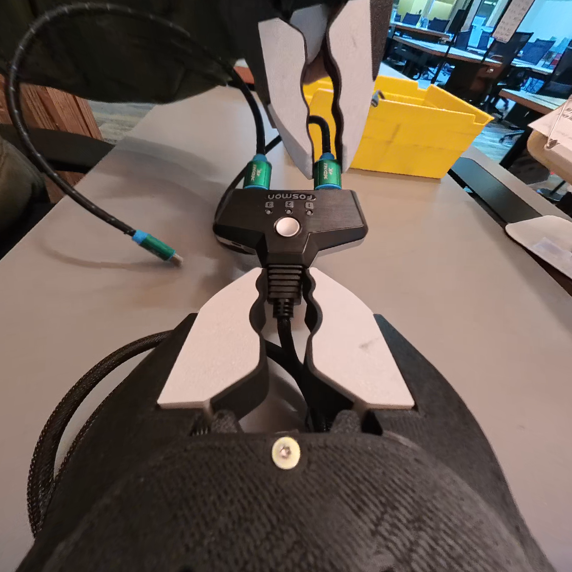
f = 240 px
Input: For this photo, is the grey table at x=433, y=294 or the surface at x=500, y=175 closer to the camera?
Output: The grey table at x=433, y=294
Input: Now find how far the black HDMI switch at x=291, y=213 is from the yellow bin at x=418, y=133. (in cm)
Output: 35.7 centimetres
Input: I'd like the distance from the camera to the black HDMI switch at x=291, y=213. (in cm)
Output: 15.2 centimetres
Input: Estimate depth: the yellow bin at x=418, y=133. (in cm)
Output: 37.4 centimetres
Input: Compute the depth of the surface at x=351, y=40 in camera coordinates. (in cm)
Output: 14.7 centimetres
